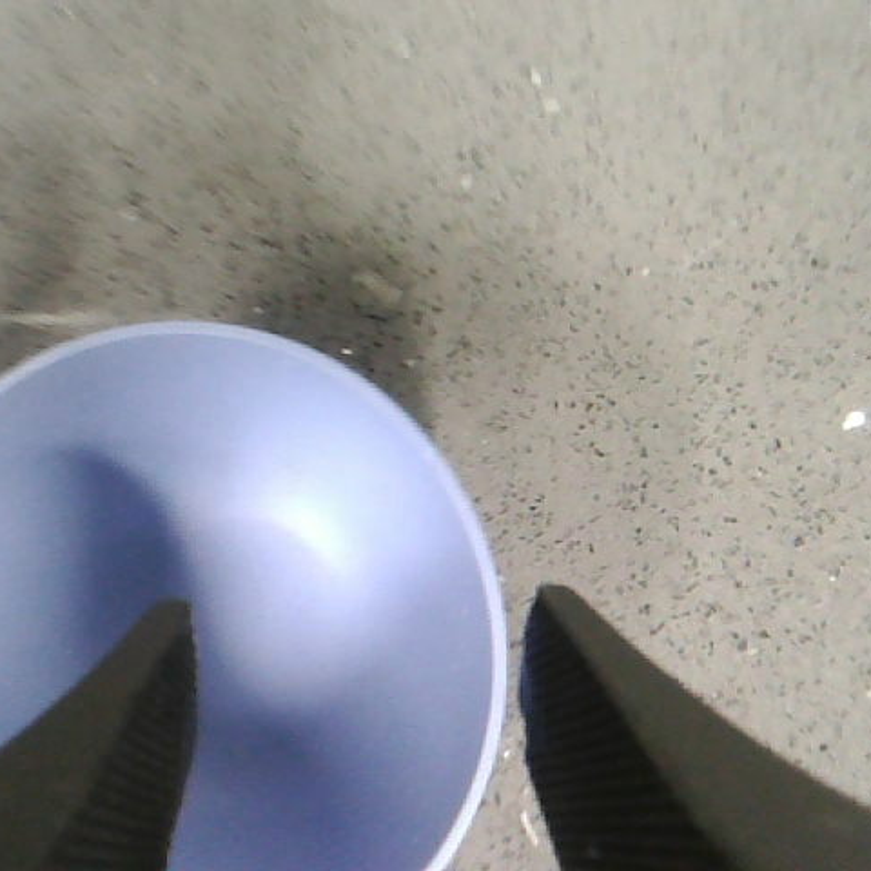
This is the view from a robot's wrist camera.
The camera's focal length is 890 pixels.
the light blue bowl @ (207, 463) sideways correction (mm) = 44 to the left
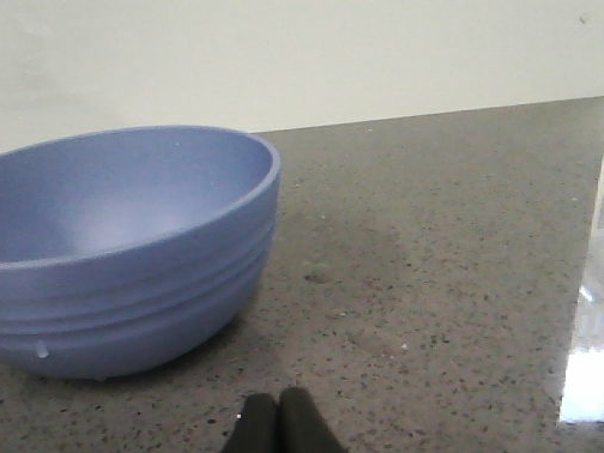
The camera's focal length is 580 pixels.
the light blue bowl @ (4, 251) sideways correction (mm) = 127 to the left
